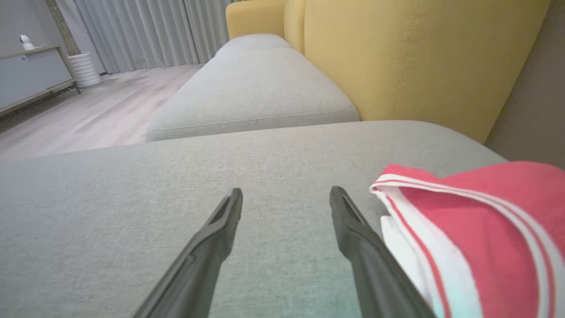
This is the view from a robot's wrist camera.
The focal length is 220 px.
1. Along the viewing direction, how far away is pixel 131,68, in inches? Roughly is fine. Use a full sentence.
The depth of pixel 131,68 is 126 in.
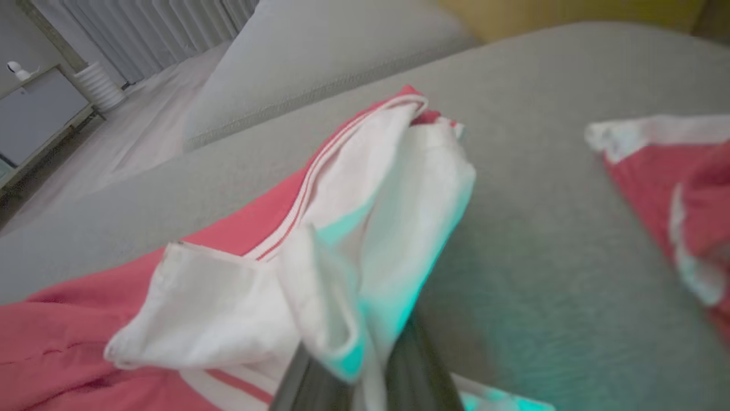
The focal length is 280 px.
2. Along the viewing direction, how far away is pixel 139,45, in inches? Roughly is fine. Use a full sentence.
The depth of pixel 139,45 is 113 in.
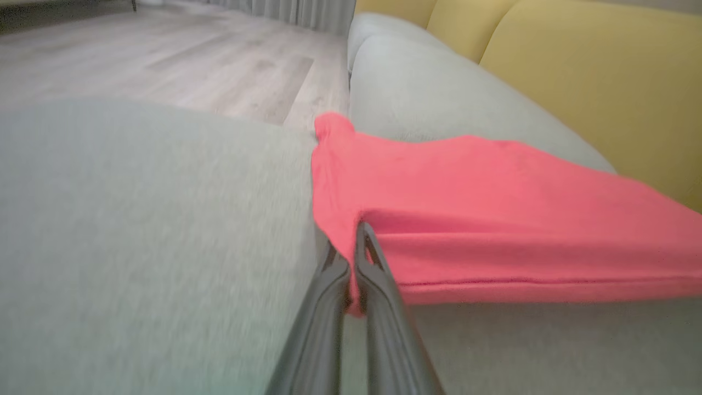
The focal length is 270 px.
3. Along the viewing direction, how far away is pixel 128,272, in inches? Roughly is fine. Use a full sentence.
The depth of pixel 128,272 is 5 in.
